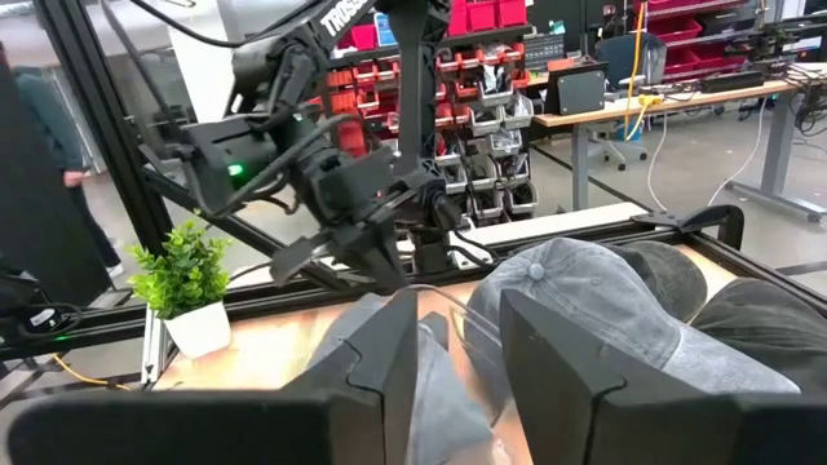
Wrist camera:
> Would the fingers be to the right of the hat at (570,273) in this picture?
no
> To withdraw sideways from the cloth at (753,317), should the gripper move to the left or to the right?
left
